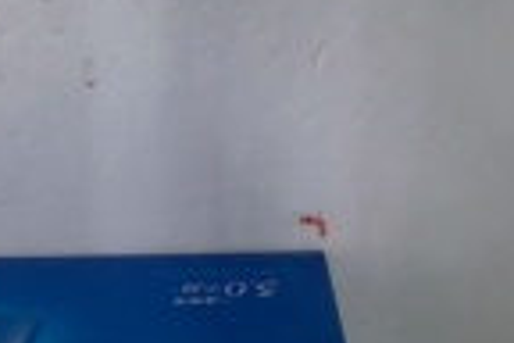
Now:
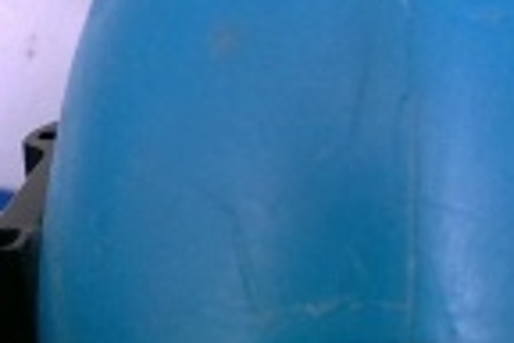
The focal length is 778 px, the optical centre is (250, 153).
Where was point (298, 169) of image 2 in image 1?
out of view
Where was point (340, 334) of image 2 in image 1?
out of view
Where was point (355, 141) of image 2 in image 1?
out of view
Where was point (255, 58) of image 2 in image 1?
out of view
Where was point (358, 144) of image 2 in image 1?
out of view
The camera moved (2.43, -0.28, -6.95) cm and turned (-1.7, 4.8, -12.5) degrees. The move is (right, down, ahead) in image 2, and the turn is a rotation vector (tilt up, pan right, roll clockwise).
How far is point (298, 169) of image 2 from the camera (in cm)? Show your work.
Match in image 1: out of view, so can't triangulate
Depth ≈ 6.9 cm
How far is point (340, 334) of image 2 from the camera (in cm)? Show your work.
Match in image 1: out of view, so can't triangulate
Depth ≈ 6.5 cm
